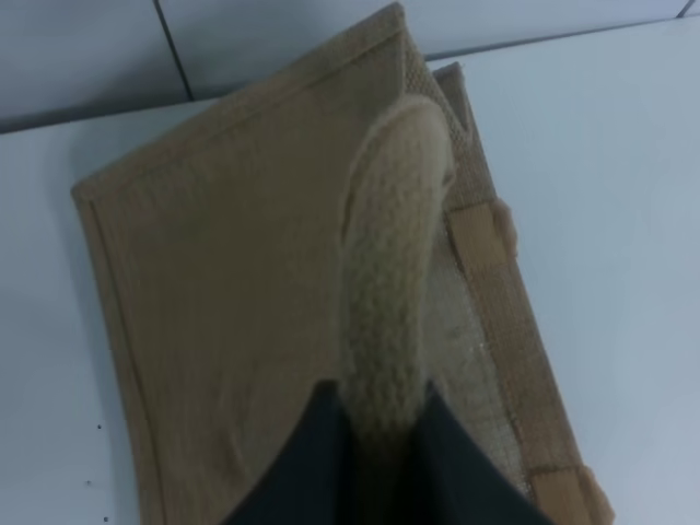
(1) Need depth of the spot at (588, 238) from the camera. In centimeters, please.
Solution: approximately 50.2 cm
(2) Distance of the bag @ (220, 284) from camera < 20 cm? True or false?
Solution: false
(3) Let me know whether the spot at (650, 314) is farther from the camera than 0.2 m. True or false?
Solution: true
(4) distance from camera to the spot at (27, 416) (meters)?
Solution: approximately 0.464 m
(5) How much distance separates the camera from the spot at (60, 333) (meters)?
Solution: approximately 0.477 m
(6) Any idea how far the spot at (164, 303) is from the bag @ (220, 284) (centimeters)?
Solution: approximately 4.7 cm
